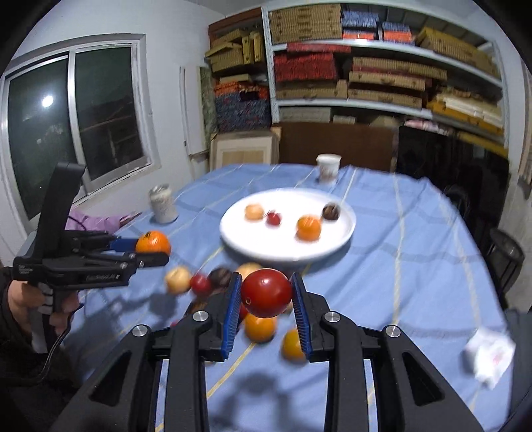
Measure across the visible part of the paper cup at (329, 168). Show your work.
Real span: about 6.4 cm
Endpoints: (317, 166), (338, 170)
Apparent span = sqrt((338 - 317)^2 + (170 - 166)^2) = 21 px
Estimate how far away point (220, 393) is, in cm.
15.7
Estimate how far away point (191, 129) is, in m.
1.532
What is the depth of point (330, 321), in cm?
7.0
